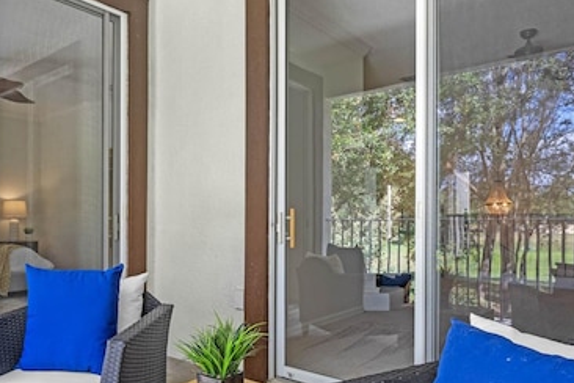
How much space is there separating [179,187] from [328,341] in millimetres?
1534

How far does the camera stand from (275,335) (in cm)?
292

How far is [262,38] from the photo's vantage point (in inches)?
119

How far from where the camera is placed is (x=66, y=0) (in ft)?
10.1

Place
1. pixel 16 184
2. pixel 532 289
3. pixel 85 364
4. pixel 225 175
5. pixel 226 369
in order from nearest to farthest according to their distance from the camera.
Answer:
pixel 226 369, pixel 85 364, pixel 532 289, pixel 16 184, pixel 225 175

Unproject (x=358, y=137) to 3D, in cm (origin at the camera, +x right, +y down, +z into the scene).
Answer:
(37, -29, 271)

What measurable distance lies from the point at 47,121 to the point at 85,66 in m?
0.51

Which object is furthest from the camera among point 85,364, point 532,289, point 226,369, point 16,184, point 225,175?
point 225,175

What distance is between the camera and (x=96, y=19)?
10.7 ft

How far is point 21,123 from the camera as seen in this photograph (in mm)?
2753

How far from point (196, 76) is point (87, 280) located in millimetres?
1873

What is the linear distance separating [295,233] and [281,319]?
0.55 m

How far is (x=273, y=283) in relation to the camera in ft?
9.64

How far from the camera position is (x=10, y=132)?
106 inches

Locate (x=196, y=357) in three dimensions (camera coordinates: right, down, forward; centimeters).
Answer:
(-31, 57, 155)

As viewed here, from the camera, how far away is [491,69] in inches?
92.1

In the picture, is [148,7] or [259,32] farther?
[148,7]

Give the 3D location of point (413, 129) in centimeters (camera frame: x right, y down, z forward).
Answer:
(61, -30, 253)

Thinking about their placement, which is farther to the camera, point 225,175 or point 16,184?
point 225,175

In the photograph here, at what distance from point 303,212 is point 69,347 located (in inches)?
60.9

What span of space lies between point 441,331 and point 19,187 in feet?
8.28

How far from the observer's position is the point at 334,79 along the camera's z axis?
2.79 meters

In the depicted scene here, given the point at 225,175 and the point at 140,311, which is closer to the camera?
the point at 140,311
